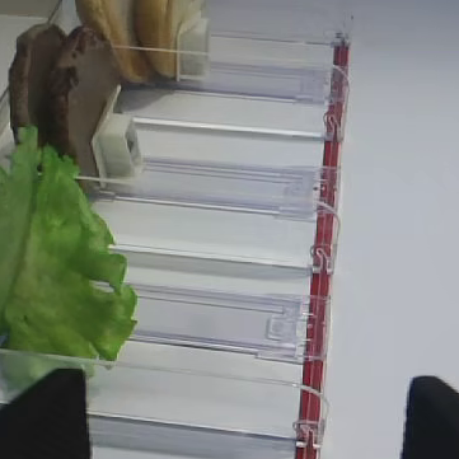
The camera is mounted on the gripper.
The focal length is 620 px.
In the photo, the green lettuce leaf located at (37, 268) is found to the left of the gripper.
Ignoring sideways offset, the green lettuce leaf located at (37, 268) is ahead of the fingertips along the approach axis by 6.4 inches.
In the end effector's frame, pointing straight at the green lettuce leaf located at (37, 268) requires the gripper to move down.
